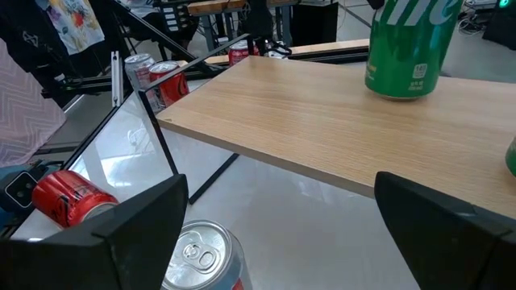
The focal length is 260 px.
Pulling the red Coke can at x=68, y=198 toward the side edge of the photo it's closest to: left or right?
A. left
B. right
A. left
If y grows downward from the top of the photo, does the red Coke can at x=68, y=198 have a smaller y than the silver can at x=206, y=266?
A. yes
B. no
A. yes
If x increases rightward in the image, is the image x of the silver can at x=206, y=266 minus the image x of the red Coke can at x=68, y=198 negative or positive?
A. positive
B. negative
A. positive
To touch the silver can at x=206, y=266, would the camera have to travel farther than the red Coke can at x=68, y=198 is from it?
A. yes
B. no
B. no
